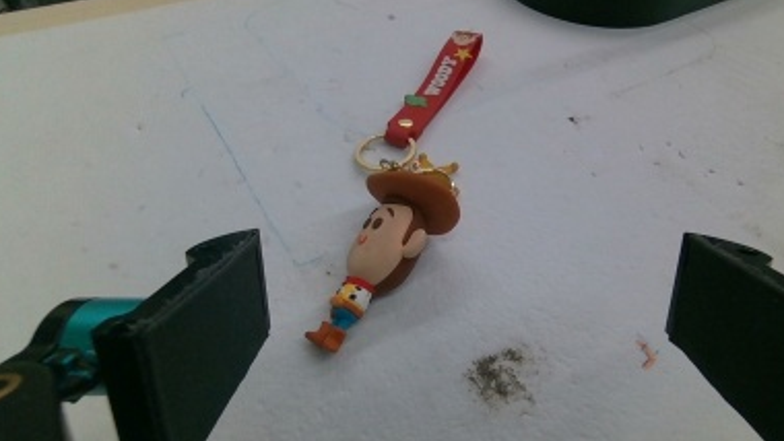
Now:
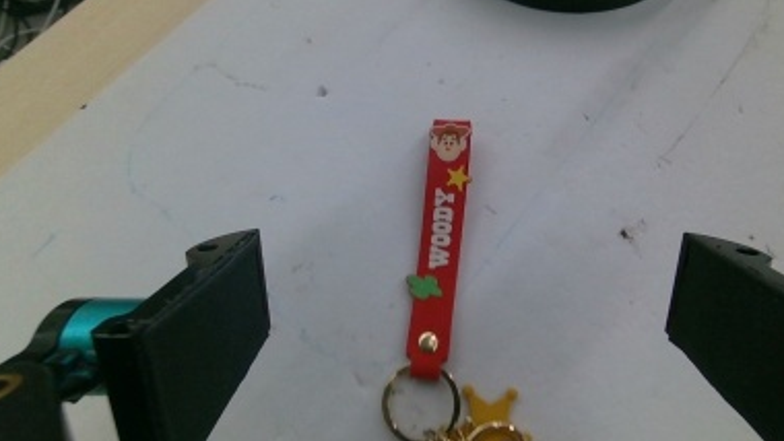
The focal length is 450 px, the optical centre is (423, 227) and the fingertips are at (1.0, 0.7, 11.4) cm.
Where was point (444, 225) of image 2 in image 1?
[443, 76]
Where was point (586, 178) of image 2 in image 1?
[554, 89]
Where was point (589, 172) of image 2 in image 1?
[557, 87]
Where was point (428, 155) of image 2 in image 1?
[447, 40]
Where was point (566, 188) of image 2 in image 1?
[538, 90]
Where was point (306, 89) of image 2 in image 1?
[382, 14]
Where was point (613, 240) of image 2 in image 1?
[562, 120]
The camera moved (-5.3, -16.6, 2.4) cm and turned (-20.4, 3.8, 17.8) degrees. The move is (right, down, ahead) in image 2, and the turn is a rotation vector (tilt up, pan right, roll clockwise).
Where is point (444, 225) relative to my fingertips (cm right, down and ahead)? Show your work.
Same point in image 1: (443, 76)
Lens distortion: small
Without the rotation = (443, 76) rotated by (20.4, -3.8, -17.8) degrees = (328, -128)
Shift in y = -128 - 225 = -353 px
Pixels from centre = -128 - 227 = -355 px
Depth = (focal length * move down - pixels from centre * move ahead) / shift = (450 * (-16.6) - (-355) * 2.4) / (-353) = (-7470 - (-852)) / (-353) = -6618 / (-353) = 18.7 cm
Right of the camera = (x - centre x) * depth / focal length = (444 - 423) * 18.7 / 450 = 0.9 cm
Down from the camera = (y - centre y) * depth / focal length = (225 - 227) * 18.7 / 450 = -0.1 cm
Offset = (right, down, depth) - fingertips = (0.9, -0.1, 18.7) - (1.0, 0.7, 11.4) = (-0.1, -0.8, 7.3) cm
Is that point where the fingertips would close? no
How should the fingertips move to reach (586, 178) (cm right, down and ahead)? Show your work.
Same point in image 1: (554, 89)
Lens distortion: small
Without the rotation = (554, 89) rotated by (20.4, -3.8, -17.8) degrees = (461, -150)
Shift in y = -150 - 178 = -328 px
Pixels from centre = -150 - 227 = -377 px
Depth = (focal length * move down - pixels from centre * move ahead) / shift = (450 * (-16.6) - (-377) * 2.4) / (-328) = (-7470 - (-904.8)) / (-328) = -6565.2 / (-328) = 20.0 cm
Right of the camera = (x - centre x) * depth / focal length = (586 - 423) * 20.0 / 450 = 7.2 cm
Down from the camera = (y - centre y) * depth / focal length = (178 - 227) * 20.0 / 450 = -2.2 cm
Offset = (right, down, depth) - fingertips = (7.2, -2.2, 20.0) - (1.0, 0.7, 11.4) = (6.2, -2.9, 8.6) cm
Is that point where the fingertips would close? no
